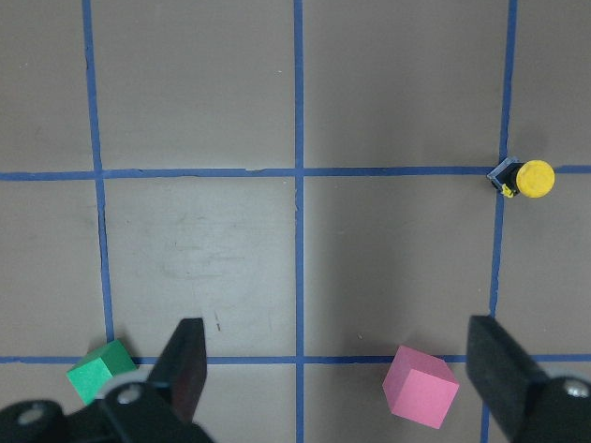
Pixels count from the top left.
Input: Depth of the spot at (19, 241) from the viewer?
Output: 53.8 centimetres
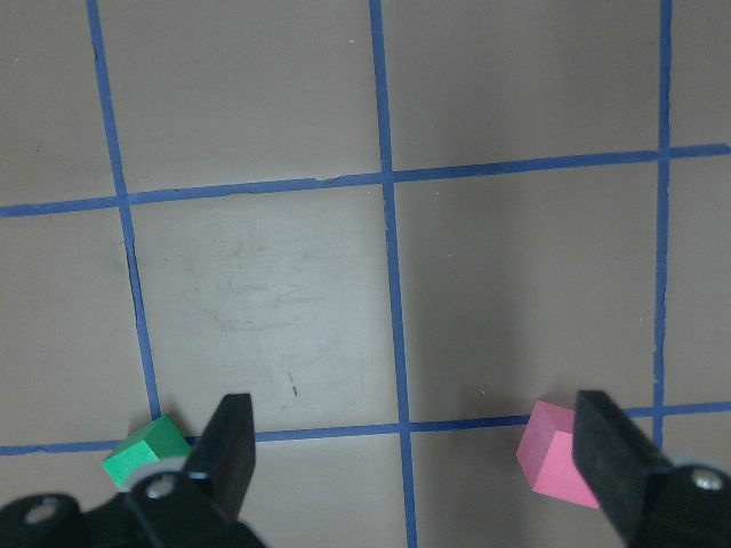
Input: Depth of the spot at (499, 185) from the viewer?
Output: 46.8 centimetres
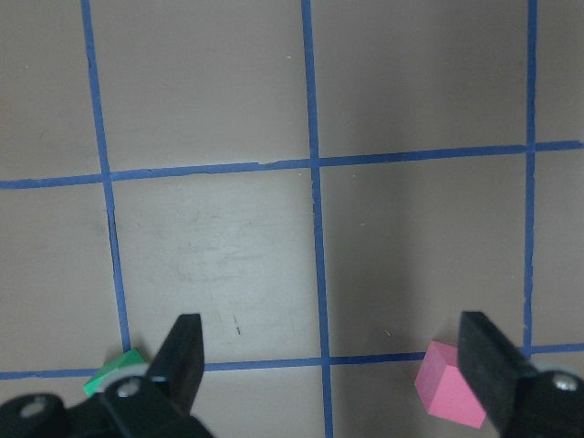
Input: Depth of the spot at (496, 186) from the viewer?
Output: 47.8 centimetres
